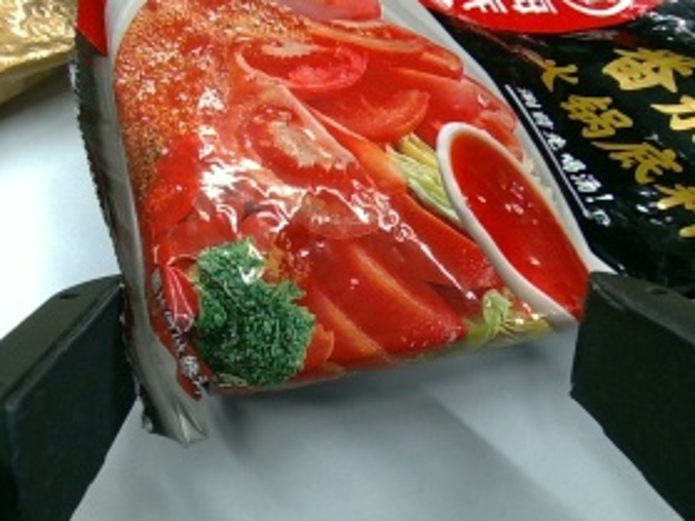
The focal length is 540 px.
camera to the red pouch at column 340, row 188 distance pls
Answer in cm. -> 10.3
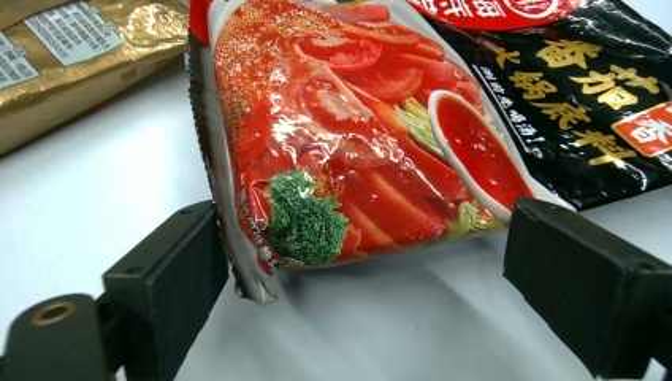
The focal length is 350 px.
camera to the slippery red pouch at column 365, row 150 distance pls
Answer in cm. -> 9.7
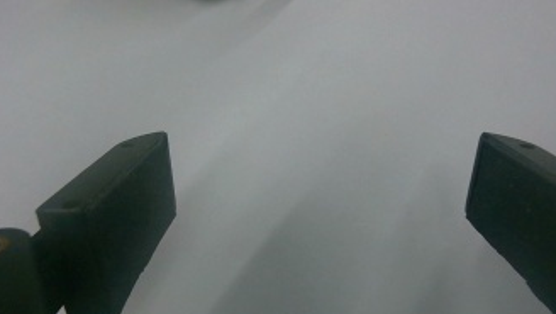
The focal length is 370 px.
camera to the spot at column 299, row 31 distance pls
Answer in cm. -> 17.8
